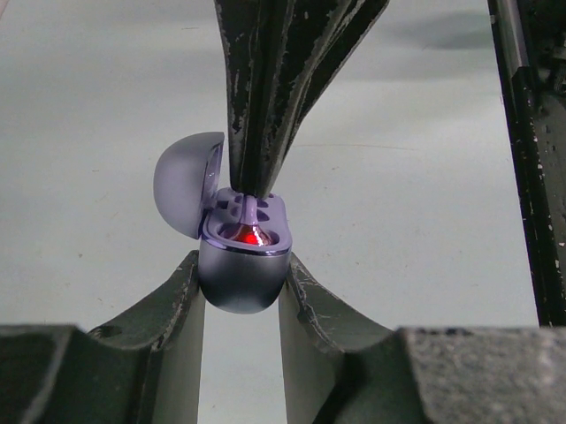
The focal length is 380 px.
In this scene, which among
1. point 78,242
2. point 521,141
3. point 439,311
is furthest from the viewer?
point 521,141

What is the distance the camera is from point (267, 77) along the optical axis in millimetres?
91

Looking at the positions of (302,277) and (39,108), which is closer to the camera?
(302,277)

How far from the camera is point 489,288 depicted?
1.212 feet

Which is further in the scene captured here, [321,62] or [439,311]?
[439,311]

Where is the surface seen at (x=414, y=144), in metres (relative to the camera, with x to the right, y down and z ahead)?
(0.143, -0.075, 0.433)

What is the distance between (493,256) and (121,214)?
1.267 ft

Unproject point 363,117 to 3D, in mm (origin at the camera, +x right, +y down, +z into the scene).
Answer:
(92, -110, 449)

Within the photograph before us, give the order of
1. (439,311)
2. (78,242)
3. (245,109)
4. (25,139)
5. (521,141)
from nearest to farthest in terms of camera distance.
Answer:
1. (245,109)
2. (439,311)
3. (78,242)
4. (521,141)
5. (25,139)

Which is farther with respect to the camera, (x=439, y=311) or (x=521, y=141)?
(x=521, y=141)

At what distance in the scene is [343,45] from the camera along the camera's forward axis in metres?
0.095

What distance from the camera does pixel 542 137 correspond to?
0.424 metres

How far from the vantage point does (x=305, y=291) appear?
0.102 m

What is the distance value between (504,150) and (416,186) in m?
0.105

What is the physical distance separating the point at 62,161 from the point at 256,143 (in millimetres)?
437

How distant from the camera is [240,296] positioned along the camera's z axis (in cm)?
9.7

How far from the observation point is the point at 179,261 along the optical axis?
0.391 meters

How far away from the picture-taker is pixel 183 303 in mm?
91

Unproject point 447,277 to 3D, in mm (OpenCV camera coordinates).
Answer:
(155, 63, 375)

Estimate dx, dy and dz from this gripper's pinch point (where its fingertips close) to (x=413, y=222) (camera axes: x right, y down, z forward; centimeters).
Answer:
(14.5, -0.9, 24.9)

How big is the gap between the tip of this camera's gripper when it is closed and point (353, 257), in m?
0.253

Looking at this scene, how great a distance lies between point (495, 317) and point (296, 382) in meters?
0.387

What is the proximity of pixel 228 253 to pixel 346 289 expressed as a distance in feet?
0.939

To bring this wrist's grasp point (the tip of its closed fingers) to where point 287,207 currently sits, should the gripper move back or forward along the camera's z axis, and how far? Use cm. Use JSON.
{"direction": "forward", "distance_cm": 26.1}

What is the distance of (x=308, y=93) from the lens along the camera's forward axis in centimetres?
10.4

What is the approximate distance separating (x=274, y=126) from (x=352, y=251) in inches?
11.98

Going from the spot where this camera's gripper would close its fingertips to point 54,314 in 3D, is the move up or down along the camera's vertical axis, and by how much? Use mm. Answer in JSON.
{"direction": "down", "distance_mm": 87}
